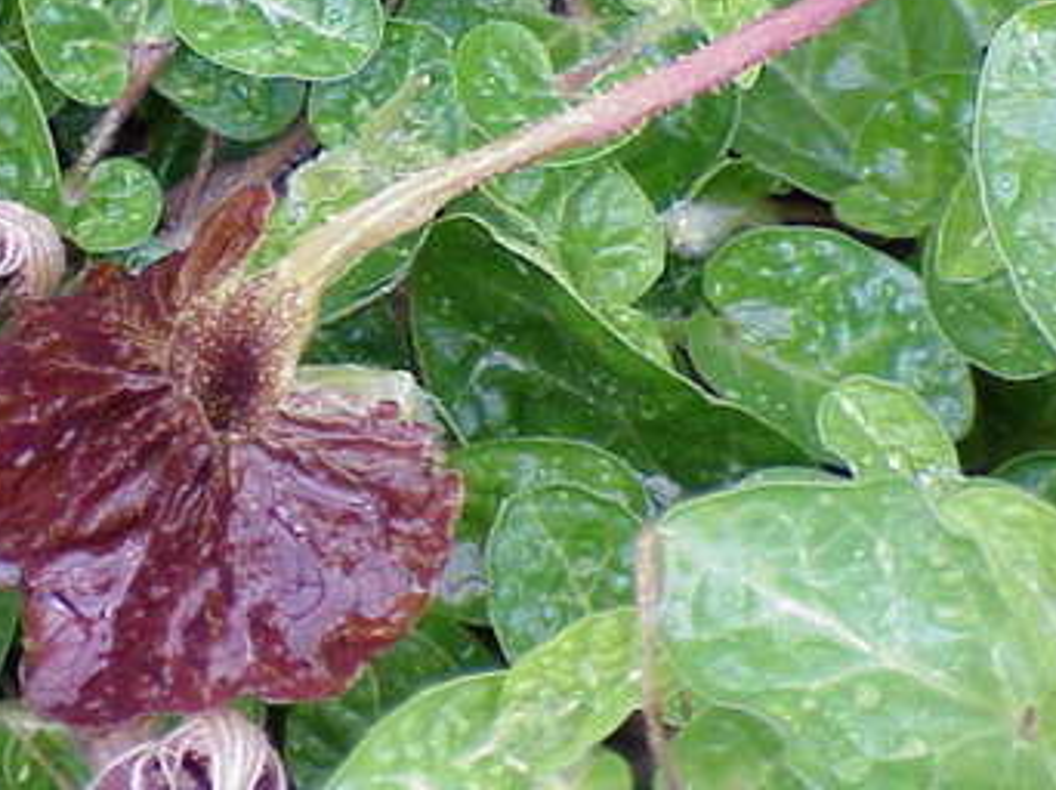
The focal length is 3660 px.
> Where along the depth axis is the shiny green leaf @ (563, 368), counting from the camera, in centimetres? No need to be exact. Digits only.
37
